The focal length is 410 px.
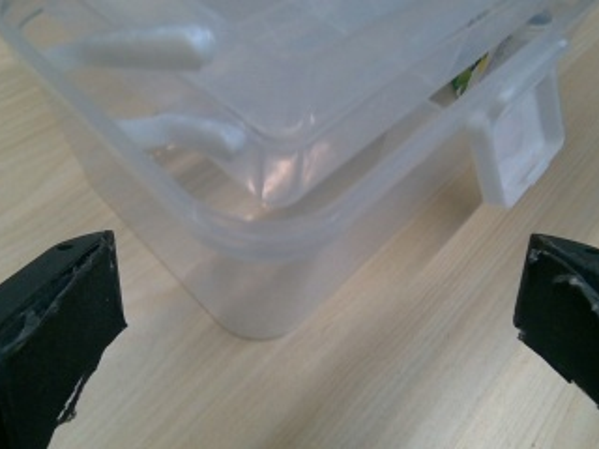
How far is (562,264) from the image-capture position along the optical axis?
0.08 meters

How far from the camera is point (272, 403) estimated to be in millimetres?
184

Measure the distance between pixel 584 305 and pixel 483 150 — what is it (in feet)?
0.41

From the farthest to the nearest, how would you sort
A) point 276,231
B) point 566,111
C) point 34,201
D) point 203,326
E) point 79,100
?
point 566,111
point 34,201
point 203,326
point 79,100
point 276,231

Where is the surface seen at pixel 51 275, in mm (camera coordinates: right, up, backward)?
(-43, -9, -68)

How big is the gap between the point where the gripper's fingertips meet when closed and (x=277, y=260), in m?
0.01

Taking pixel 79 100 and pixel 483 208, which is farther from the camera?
pixel 483 208

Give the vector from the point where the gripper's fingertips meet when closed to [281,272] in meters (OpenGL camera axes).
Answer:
(-0.011, -0.011, -0.043)

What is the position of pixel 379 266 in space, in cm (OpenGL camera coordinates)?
(4.4, -2.4, -23.2)

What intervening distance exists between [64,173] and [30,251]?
0.188 feet

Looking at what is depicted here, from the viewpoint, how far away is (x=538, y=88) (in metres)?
0.20

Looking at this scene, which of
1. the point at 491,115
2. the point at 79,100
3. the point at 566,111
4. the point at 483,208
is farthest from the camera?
the point at 566,111

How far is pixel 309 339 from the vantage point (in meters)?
0.20

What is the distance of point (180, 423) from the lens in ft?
0.57

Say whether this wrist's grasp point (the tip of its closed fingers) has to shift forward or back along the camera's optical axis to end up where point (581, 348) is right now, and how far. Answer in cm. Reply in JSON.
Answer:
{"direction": "back", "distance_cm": 4.0}

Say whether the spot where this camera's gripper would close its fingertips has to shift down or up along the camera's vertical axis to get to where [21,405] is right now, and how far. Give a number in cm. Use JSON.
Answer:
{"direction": "down", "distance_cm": 1.9}

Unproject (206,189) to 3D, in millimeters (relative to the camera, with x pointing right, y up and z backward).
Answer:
(-58, 21, -250)

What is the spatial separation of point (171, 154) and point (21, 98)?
12.5 centimetres

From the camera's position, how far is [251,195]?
9.85 inches

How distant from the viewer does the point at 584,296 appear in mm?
73

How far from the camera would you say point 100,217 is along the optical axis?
0.757 feet

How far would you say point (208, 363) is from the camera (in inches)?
7.53

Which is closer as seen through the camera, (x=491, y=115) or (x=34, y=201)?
(x=491, y=115)

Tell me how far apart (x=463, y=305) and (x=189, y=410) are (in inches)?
5.87

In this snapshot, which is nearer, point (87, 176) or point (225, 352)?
point (225, 352)

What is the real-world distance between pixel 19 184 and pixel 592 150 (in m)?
0.39

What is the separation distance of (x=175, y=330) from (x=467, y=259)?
0.17 meters
